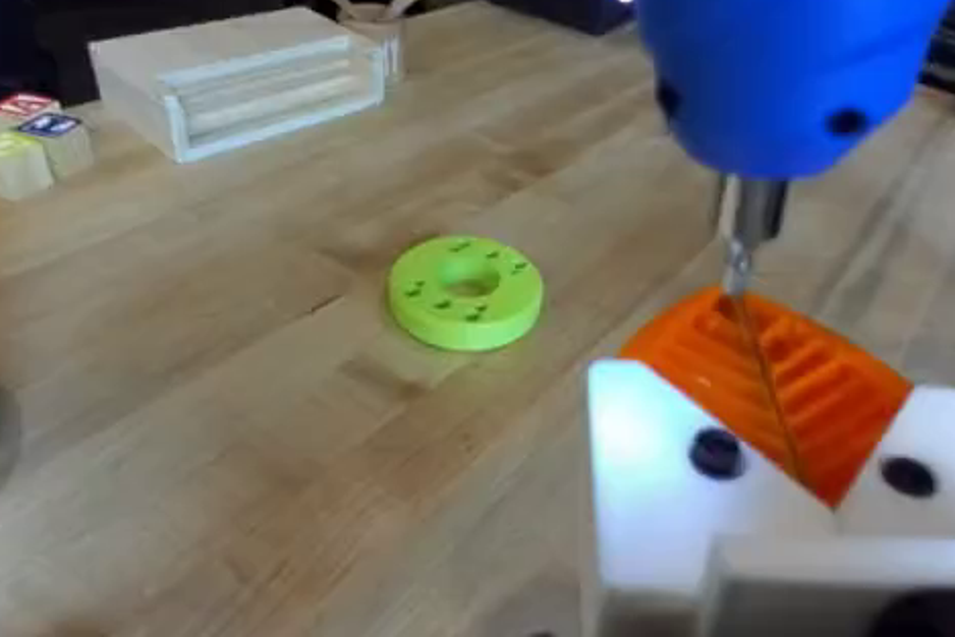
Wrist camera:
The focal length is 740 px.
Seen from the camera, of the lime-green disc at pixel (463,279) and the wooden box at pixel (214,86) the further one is the wooden box.
